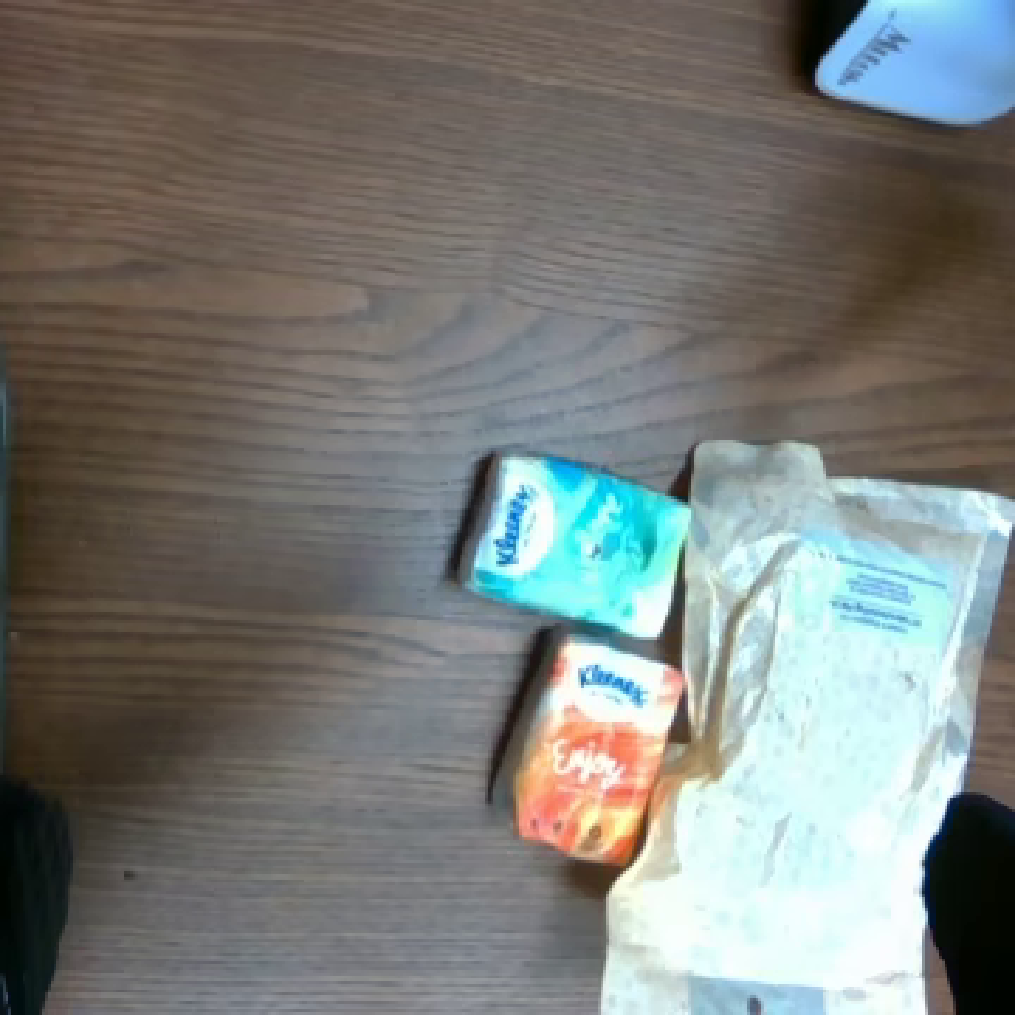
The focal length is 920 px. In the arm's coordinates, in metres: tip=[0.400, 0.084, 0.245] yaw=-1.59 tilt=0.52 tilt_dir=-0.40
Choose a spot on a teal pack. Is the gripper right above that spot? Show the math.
Teal pack: at (576, 539)
Spot straight below the gripper: (347, 613)
Gap right in the picture ≈ 0.078 m
Gap up in the picture ≈ 0.029 m
Picture right, in the arm's axes = (cos(yaw), sin(yaw)) = (cos(-1.59), sin(-1.59)) = (-0.019, -1.000)
Picture up, in the arm's axes = (-sin(yaw), cos(yaw)) = (1.000, -0.019)
Move = gap right * picture right + gap up * picture up = 0.078 * (-0.019, -1.000) + 0.029 * (1.000, -0.019) = (0.028, -0.079) m
New position = tip + move = (0.400, 0.084) + (0.028, -0.079) = (0.428, 0.005) m
Length of the move = sqrt(0.028^2 + (-0.079)^2) = 0.084 m
Lined up (within 0.02 m)? 0.084 >= 0.02, so no
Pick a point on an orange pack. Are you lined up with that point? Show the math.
Orange pack: at (604, 748)
Spot straight below the gripper: (347, 613)
Gap right in the picture ≈ 0.092 m
Gap up in the picture ≈ -0.047 m
Picture right, in the arm's axes = (cos(yaw), sin(yaw)) = (cos(-1.59), sin(-1.59)) = (-0.019, -1.000)
Picture up, in the arm's axes = (-sin(yaw), cos(yaw)) = (1.000, -0.019)
Move = gap right * picture right + gap up * picture up = 0.092 * (-0.019, -1.000) + (-0.047) * (1.000, -0.019) = (-0.049, -0.091) m
New position = tip + move = (0.400, 0.084) + (-0.049, -0.091) = (0.351, -0.007) m
Length of the move = sqrt((-0.049)^2 + (-0.091)^2) = 0.103 m
Lined up (within 0.02 m)? 0.103 >= 0.02, so no
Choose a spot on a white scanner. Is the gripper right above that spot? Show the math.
White scanner: at (954, 46)
Spot straight below the gripper: (347, 613)
Gap right in the picture ≈ 0.215 m
Gap up in the picture ≈ 0.213 m
Picture right, in the arm's axes = (cos(yaw), sin(yaw)) = (cos(-1.59), sin(-1.59)) = (-0.019, -1.000)
Picture up, in the arm's axes = (-sin(yaw), cos(yaw)) = (1.000, -0.019)
Move = gap right * picture right + gap up * picture up = 0.215 * (-0.019, -1.000) + 0.213 * (1.000, -0.019) = (0.209, -0.219) m
New position = tip + move = (0.400, 0.084) + (0.209, -0.219) = (0.609, -0.135) m
Length of the move = sqrt(0.209^2 + (-0.219)^2) = 0.303 m
Lined up (within 0.02 m)? 0.303 >= 0.02, so no
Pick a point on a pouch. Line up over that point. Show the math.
Pouch: at (810, 748)
Spot straight below the gripper: (347, 613)
Gap right in the picture ≈ 0.168 m
Gap up in the picture ≈ -0.047 m
Picture right, in the arm's axes = (cos(yaw), sin(yaw)) = (cos(-1.59), sin(-1.59)) = (-0.019, -1.000)
Picture up, in the arm's axes = (-sin(yaw), cos(yaw)) = (1.000, -0.019)
Move = gap right * picture right + gap up * picture up = 0.168 * (-0.019, -1.000) + (-0.047) * (1.000, -0.019) = (-0.050, -0.167) m
New position = tip + move = (0.400, 0.084) + (-0.050, -0.167) = (0.350, -0.083) m
Length of the move = sqrt((-0.050)^2 + (-0.167)^2) = 0.174 m
Already lined up (within 0.02 m)? 0.174 >= 0.02, so no
